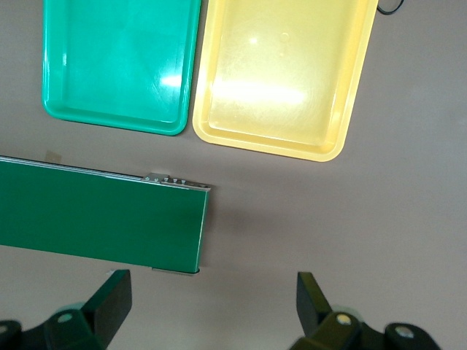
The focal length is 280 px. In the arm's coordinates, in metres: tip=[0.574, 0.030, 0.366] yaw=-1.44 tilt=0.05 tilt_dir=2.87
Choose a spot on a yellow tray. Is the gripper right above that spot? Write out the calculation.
Yellow tray: pixel (281, 65)
Going straight down, the gripper lands at: (231, 176)
Gap right in the picture ~ 0.088 m
Gap up in the picture ~ 0.195 m
Picture right, in the arm's axes = (cos(yaw), sin(yaw)) = (cos(-1.44), sin(-1.44)) = (0.130, -0.991)
Picture up, in the arm's axes = (-sin(yaw), cos(yaw)) = (0.991, 0.130)
Move = gap right * picture right + gap up * picture up = 0.088 * (0.130, -0.991) + 0.195 * (0.991, 0.130) = (0.205, -0.062) m
Goal = tip + move = (0.574, 0.030) + (0.205, -0.062) = (0.779, -0.032) m
Length of the move = sqrt(0.205**2 + (-0.062)**2) = 0.214 m
Lined up (within 0.02 m)? 0.214 >= 0.02, so no
